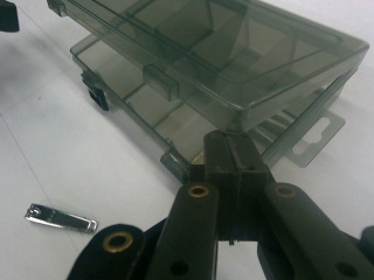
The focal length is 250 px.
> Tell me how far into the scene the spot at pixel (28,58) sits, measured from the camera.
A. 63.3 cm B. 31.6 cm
B
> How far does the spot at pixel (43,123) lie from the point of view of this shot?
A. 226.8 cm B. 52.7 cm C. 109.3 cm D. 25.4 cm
D
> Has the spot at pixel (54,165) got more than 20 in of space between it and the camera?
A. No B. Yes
A
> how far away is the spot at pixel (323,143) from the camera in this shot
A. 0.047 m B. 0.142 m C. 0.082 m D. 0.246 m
B
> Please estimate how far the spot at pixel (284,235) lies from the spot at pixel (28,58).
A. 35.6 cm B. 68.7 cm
A
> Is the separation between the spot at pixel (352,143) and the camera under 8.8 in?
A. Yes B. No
A
